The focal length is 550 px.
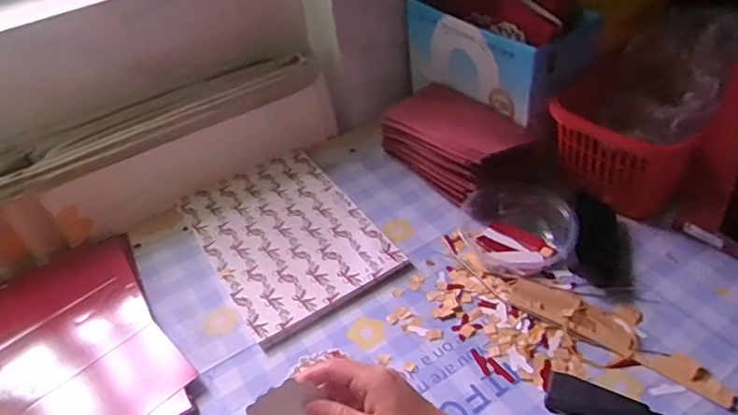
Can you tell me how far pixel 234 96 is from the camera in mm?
668

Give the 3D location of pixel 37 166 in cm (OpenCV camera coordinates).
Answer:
(-36.2, -4.4, 60.4)

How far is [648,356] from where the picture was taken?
467 mm

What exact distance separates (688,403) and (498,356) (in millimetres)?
149

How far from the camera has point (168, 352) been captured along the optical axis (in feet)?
1.71

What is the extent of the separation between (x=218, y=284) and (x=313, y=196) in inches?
6.27

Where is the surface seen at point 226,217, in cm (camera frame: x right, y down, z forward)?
(-17.0, 1.2, 66.0)

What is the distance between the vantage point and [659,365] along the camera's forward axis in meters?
0.46

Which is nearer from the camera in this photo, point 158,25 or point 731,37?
point 731,37

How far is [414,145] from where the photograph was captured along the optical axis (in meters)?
0.66

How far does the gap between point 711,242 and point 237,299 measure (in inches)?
18.60

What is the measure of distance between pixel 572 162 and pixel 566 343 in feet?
0.70

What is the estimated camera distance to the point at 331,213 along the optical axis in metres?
0.64

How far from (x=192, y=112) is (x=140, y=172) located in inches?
6.45

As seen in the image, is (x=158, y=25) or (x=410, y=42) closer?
(x=410, y=42)

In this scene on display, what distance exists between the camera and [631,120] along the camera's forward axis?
59.2cm

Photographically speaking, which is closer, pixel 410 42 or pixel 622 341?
pixel 622 341

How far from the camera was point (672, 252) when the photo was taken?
55.2cm

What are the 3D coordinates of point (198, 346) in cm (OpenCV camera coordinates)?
(-16.4, 13.4, 53.2)

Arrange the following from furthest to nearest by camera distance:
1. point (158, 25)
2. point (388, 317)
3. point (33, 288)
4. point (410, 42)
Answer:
point (158, 25)
point (410, 42)
point (33, 288)
point (388, 317)

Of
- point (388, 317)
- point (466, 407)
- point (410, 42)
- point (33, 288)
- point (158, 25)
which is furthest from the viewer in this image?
point (158, 25)

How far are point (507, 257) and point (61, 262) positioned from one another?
509mm

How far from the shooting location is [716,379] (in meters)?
0.45
